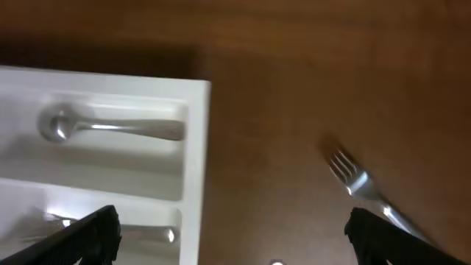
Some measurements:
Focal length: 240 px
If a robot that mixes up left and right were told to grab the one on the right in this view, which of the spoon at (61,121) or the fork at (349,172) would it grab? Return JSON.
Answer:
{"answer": "the spoon"}
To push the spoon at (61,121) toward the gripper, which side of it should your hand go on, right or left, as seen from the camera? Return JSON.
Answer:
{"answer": "left"}
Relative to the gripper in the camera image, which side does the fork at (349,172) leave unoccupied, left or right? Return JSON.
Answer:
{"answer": "left"}
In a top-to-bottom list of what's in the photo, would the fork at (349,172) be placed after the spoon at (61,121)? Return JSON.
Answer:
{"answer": "yes"}
